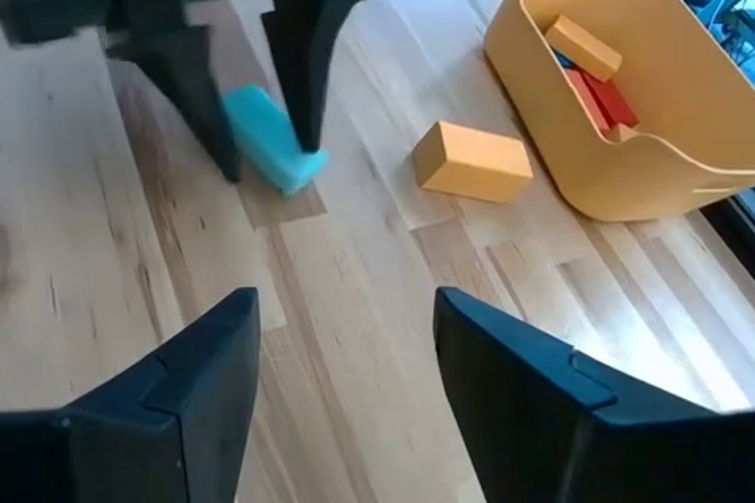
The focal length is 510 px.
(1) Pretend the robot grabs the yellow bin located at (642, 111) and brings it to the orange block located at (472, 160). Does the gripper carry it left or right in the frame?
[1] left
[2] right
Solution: [1]
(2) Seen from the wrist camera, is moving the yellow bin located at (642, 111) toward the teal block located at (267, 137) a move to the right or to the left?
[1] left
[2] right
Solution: [1]
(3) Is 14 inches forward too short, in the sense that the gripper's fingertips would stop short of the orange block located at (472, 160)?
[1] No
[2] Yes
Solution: [1]
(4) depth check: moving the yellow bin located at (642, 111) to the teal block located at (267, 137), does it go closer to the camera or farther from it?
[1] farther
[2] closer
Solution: [2]
